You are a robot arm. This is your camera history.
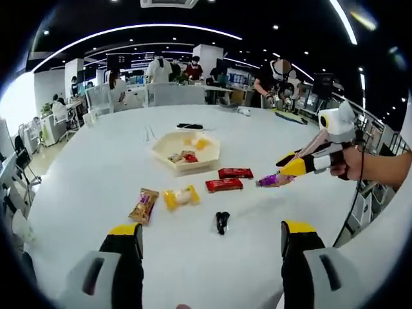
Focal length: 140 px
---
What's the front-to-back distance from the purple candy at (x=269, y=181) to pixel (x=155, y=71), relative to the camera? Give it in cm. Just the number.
167.3
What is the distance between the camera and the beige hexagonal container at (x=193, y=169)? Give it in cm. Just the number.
37.4
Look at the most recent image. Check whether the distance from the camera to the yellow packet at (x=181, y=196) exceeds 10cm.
yep
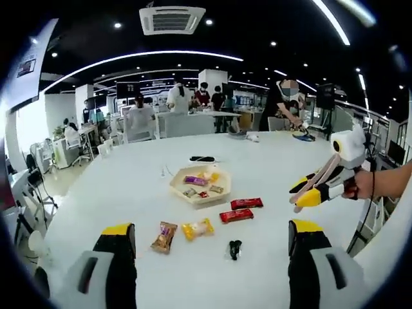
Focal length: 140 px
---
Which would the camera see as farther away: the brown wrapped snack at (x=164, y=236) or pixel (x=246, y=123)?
pixel (x=246, y=123)
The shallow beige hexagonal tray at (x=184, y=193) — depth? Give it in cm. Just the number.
41.3
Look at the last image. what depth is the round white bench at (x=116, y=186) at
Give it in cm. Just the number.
43.7
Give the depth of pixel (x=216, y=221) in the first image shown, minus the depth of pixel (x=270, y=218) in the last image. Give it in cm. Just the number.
-7.8
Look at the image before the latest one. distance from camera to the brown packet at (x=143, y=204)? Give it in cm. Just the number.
23.1
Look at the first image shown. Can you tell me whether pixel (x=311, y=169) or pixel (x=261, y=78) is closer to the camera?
pixel (x=311, y=169)
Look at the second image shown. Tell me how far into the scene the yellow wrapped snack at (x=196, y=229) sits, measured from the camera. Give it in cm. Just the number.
28.4
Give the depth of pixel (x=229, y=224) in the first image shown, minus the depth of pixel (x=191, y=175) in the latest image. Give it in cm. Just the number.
-26.7
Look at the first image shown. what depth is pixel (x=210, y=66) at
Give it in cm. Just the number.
475.6
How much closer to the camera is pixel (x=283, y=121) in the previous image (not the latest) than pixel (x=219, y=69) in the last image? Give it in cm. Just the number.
403.7
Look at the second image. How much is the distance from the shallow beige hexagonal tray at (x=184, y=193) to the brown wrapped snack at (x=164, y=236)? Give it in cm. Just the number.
17.4
